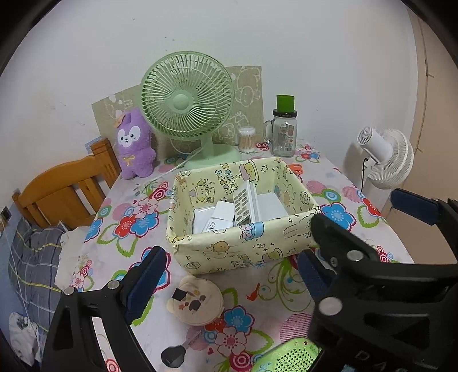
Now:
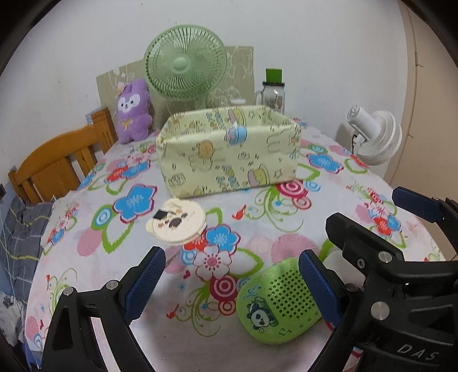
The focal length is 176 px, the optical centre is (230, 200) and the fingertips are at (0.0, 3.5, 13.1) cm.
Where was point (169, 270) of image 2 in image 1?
[195, 347]
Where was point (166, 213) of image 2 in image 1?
[185, 293]
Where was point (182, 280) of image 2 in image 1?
[207, 356]
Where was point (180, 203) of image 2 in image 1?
[197, 283]
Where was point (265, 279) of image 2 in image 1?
[274, 357]
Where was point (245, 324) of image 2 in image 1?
out of view
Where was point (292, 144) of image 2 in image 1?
[309, 226]
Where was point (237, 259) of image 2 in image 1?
[251, 339]
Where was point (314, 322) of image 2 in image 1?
out of view
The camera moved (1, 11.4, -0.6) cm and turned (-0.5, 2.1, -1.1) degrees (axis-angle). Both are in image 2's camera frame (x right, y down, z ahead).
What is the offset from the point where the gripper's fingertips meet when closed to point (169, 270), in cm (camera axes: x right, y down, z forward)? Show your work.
Same point in image 1: (195, 347)
Lens distortion: too large to triangulate
Estimated depth ≈ 17.3 cm
Right of the camera ≈ -6.7 cm
Down from the camera ≈ 7.7 cm
Offset = (right, down, depth) - fingertips = (-6.7, 7.7, 17.3) - (0.0, 3.5, 13.1) = (-6.7, 4.2, 4.2) cm
Would the fingertips close on that exact spot? no
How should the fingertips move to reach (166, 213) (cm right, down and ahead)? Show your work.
Same point in image 1: (185, 293)
Lens distortion: too large to triangulate
Estimated depth ≈ 22.8 cm
Right of the camera ≈ -8.7 cm
Down from the camera ≈ 1.8 cm
Offset = (right, down, depth) - fingertips = (-8.7, 1.8, 22.8) - (0.0, 3.5, 13.1) = (-8.7, -1.7, 9.7) cm
Would the fingertips close on that exact spot? no
